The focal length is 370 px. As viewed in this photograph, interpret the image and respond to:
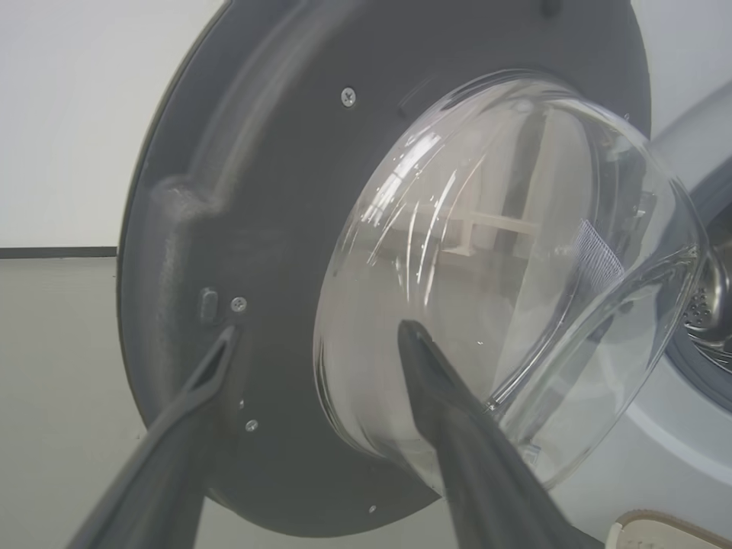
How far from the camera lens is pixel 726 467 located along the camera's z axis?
45.4cm

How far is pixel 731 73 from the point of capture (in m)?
0.36

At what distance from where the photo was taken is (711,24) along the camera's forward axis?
0.36 meters

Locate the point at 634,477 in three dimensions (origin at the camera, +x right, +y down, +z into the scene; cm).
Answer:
(37.2, 28.2, 52.1)

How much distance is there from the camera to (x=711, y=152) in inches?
15.81

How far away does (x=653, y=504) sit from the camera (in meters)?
0.51

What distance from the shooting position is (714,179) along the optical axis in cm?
40.6

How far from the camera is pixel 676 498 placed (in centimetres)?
49.4

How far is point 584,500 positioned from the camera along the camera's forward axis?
57.4 cm

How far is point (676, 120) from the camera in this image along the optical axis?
406 mm
